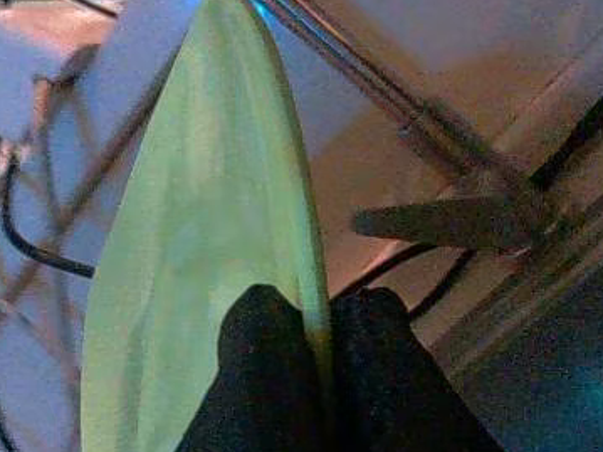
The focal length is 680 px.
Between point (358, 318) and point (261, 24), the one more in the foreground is point (358, 318).
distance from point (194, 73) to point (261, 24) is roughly 6 centimeters
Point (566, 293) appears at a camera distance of 31 centimeters.
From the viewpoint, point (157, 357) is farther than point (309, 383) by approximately 11 centimeters.
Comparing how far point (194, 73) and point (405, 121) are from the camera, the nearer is point (194, 73).
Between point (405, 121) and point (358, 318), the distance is 27 centimeters.
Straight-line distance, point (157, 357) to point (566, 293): 20 centimeters.
